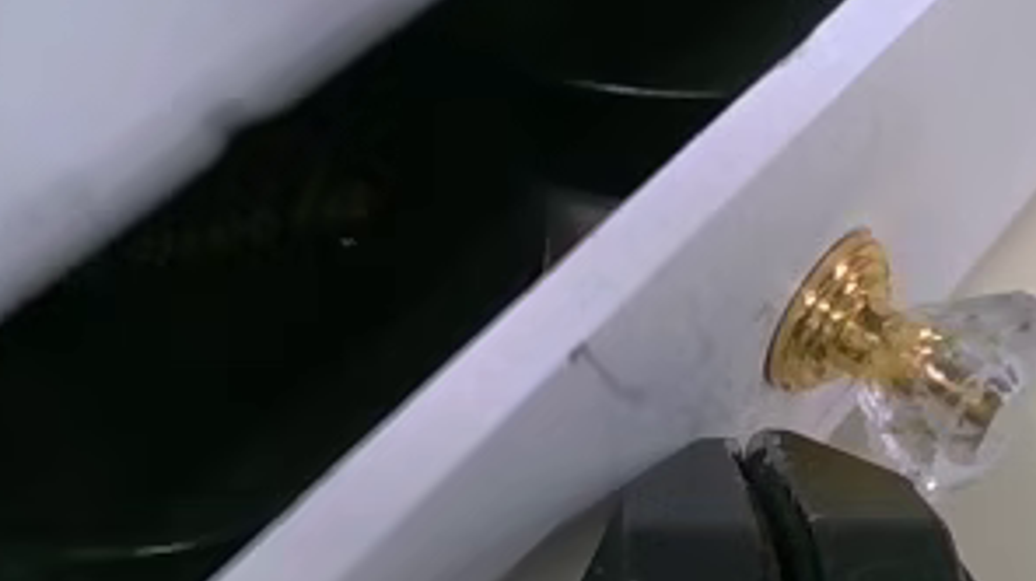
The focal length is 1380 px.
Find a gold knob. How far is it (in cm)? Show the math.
Position in the image: (943, 369)
Endpoints: (793, 301), (1006, 407)
Apparent size = √((1006 − 793)² + (407 − 301)²) = 238 px
True size ≈ 1.7 cm
Depth = focal length × true size ÷ apparent size = 1380 × 1.7 ÷ 238 = 9.9 cm
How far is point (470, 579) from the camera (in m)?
0.080
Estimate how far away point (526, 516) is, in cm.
8.2
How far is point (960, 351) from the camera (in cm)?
9.9
